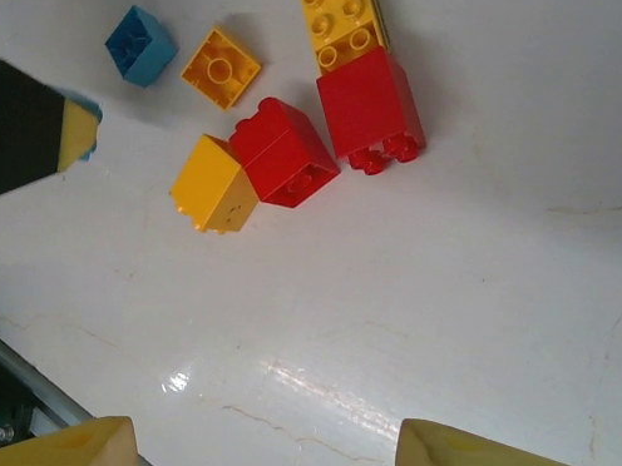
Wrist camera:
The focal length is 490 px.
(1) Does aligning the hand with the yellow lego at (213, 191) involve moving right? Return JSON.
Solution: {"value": false}
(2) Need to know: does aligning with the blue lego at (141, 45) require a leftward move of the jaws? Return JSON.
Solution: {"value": true}
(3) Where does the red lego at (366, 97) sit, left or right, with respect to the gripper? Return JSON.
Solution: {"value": "right"}
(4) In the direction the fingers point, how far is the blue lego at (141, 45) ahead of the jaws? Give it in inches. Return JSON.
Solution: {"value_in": 10.4}
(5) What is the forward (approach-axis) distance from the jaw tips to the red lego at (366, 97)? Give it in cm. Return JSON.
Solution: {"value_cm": 14.5}
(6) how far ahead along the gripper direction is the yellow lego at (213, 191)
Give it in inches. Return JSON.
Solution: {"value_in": 6.6}
